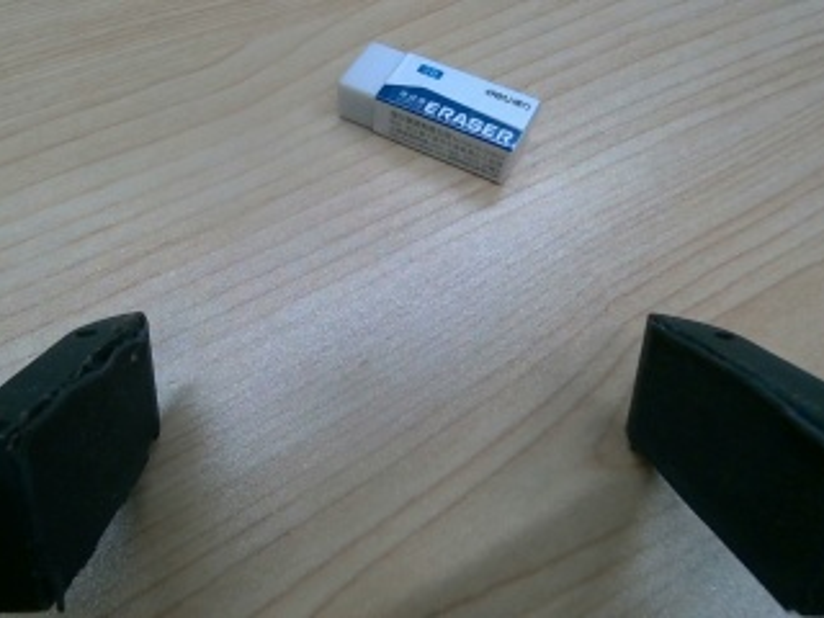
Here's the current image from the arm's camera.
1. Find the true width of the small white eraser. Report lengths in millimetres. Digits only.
19
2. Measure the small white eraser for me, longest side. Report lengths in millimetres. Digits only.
42
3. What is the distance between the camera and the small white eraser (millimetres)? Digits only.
122
